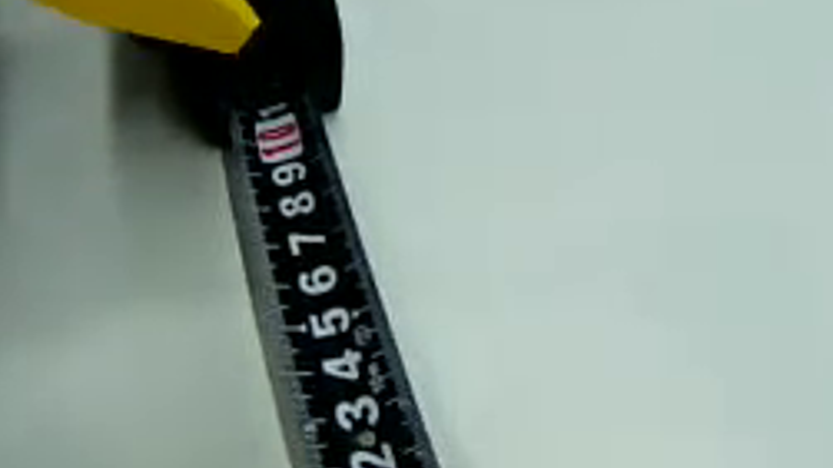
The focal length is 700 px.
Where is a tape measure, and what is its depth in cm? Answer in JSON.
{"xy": [356, 433], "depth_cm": 12.2}
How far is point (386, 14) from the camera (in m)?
0.207
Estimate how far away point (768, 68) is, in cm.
19.0
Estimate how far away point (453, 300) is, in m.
0.154
